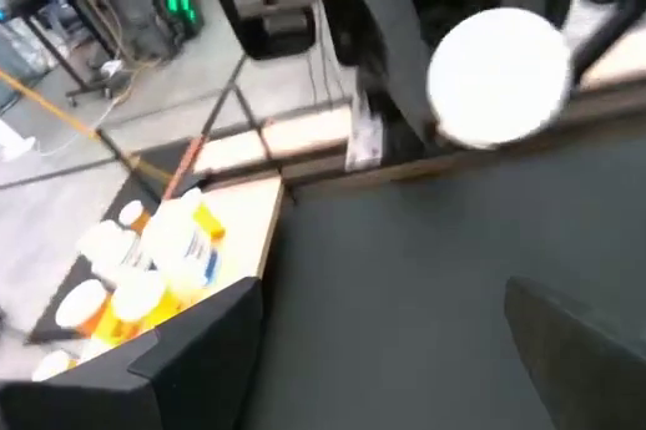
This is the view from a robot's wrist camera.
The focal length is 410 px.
Counting only the direction the gripper points, the white cap located at x=81, y=304 is ahead of the jaw tips by 0.24 m.
To line the gripper up with the white cap located at x=81, y=304, it should move 0.26 m left and 0.15 m down.
